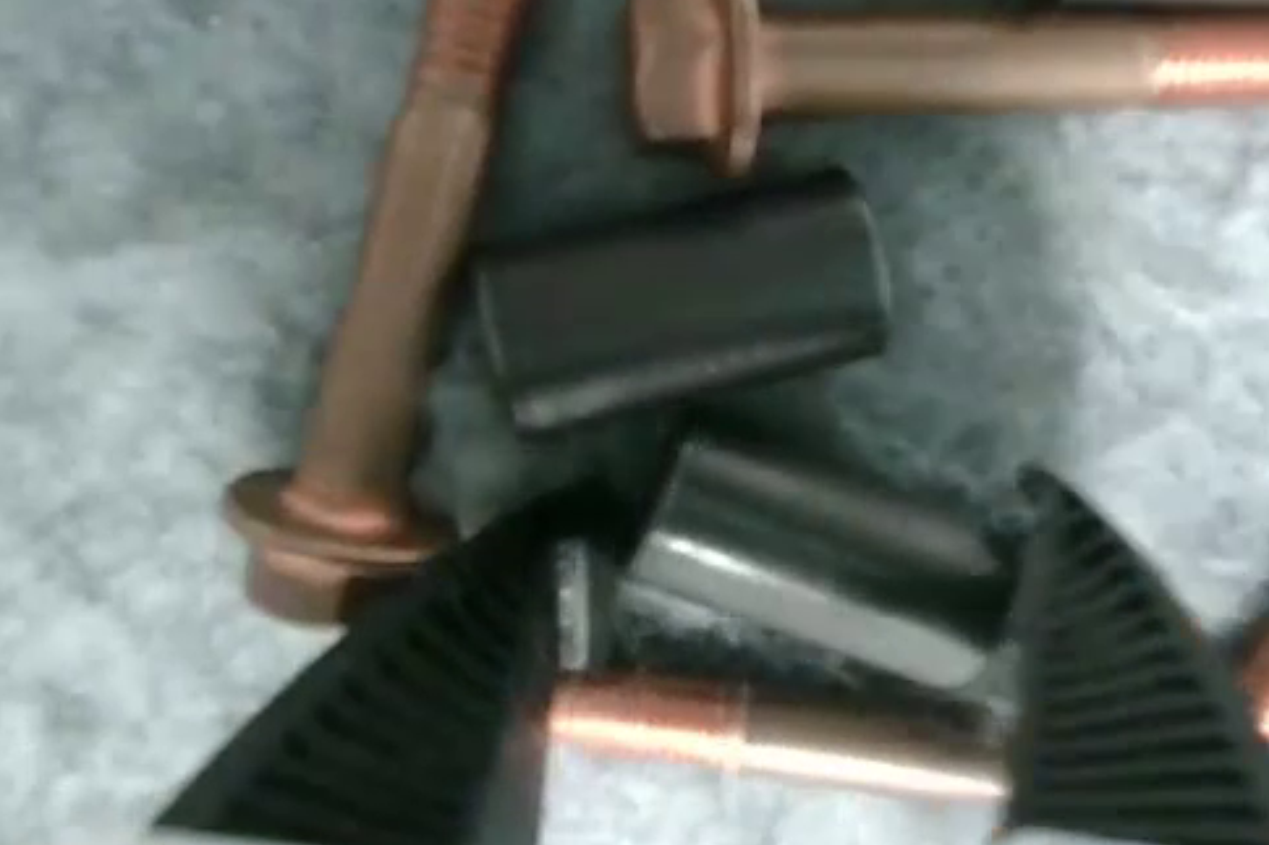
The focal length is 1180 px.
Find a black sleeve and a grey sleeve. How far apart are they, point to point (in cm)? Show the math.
Black sleeve: at (686, 296), depth ~ 9.7 cm
Grey sleeve: at (815, 563), depth ~ 10.5 cm
Offset in the image plane ~ 2.6 cm
Depth offset = 10.5 - 9.7 = 0.8 cm
Straight-line distance = sqrt(offset in the image plane**2 + depth offset**2) = sqrt(2.6**2 + 0.8**2) = 2.7 cm
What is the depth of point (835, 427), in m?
0.111
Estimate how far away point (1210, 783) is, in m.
0.084
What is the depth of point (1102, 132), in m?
0.106
